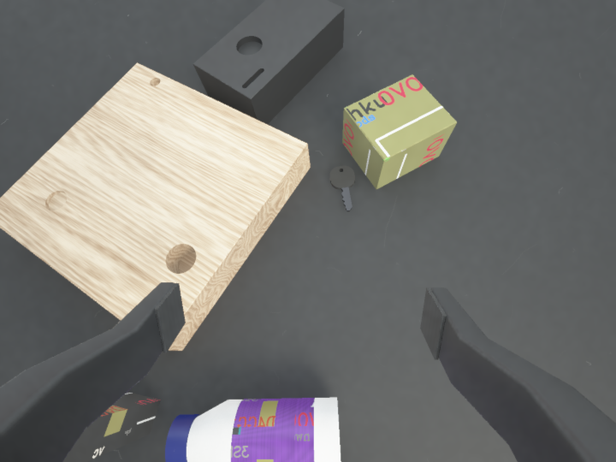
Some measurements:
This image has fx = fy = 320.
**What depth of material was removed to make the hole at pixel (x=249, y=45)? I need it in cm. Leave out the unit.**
0.6

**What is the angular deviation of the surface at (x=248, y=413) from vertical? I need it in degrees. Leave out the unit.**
42

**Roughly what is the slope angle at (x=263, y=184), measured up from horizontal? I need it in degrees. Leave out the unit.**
0

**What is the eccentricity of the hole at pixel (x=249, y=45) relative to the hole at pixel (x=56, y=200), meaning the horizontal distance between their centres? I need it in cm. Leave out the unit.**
22.5

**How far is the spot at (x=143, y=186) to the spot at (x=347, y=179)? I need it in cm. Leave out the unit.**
17.9

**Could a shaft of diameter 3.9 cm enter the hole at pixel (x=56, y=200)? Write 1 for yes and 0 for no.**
0

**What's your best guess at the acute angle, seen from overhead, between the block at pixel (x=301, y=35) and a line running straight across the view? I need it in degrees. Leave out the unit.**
51

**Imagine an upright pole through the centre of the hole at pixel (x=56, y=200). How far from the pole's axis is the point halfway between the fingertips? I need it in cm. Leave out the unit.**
24.3

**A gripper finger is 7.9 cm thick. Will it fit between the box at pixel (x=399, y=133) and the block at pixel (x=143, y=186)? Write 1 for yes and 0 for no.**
0

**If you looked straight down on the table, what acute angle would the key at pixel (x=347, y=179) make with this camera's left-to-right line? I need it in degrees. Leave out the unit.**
83

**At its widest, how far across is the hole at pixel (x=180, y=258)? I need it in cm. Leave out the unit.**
2.4

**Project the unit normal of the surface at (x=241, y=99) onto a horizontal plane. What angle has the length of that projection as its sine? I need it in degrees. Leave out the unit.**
89

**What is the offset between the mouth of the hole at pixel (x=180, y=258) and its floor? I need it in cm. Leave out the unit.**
2.3

